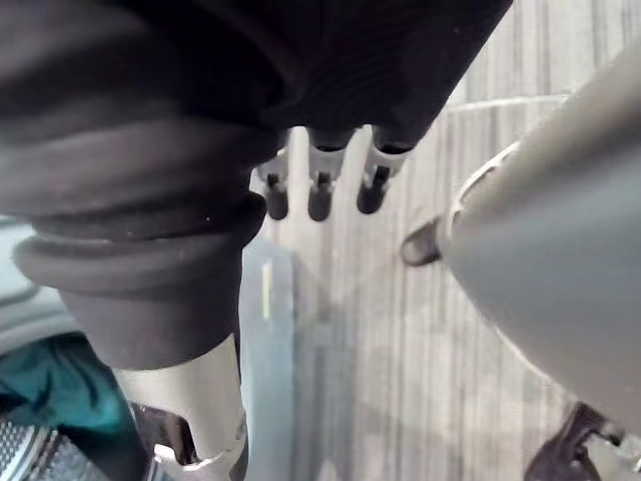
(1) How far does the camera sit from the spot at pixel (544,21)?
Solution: about 55.5 cm
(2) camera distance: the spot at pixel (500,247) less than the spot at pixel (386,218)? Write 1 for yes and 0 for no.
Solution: 1
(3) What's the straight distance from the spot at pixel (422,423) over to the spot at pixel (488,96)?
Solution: about 61.5 cm
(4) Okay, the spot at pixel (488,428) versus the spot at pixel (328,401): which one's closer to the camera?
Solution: the spot at pixel (488,428)
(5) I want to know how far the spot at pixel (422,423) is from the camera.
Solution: about 54.3 cm
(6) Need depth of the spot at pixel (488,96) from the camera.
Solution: about 57.1 cm
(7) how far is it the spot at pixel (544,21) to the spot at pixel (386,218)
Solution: about 46.5 cm
